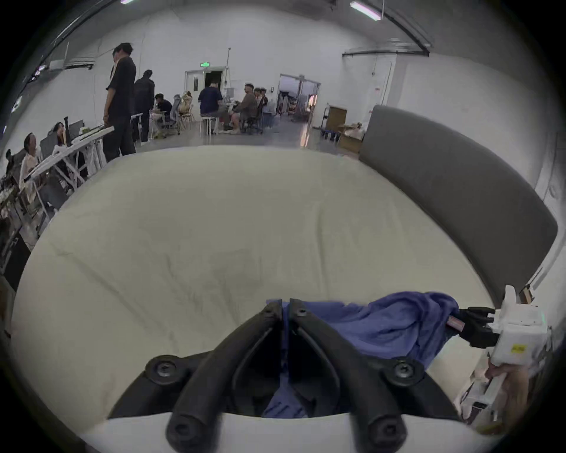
### depth from camera for the spot at pixel (410, 288)
Use cm. Digits only.
34.3

### What's the distance to the spot at pixel (258, 132) from the camera position, in cm? Digits only.
378.8

### What depth would a depth sensor at the camera report for the spot at pixel (301, 237), in cm? Digits only.
43.3

### Checking: how far is the spot at pixel (301, 89) from my camera right now, in cm? Digits only.
516.0

### camera to the spot at pixel (415, 141) distance pls
Use cm. Digits only.
71.6

### What's the distance to the spot at pixel (378, 111) from the camera position, in cm? Digits only.
94.1

### How much distance separates the camera from the spot at pixel (342, 95), in cm? Digits only.
548.9

### Distance from the spot at pixel (415, 141) to the spot at pixel (301, 237), in cm? Digits only.
96.6

